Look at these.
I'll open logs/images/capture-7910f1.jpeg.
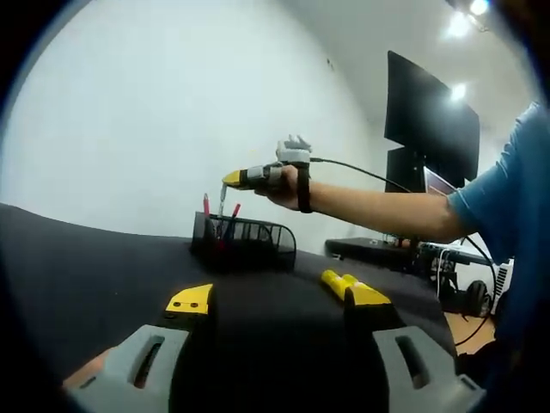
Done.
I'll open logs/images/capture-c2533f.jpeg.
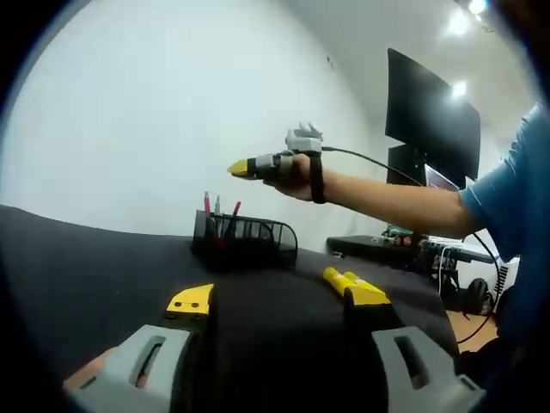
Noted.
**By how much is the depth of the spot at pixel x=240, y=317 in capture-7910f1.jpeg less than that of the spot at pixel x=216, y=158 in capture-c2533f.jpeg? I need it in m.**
0.425 meters

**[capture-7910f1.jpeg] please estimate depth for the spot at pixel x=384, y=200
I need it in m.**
~0.266 meters

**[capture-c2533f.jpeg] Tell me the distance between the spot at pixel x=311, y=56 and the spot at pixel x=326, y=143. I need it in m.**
~0.702 meters

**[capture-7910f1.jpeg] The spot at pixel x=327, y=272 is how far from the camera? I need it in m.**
~0.339 meters

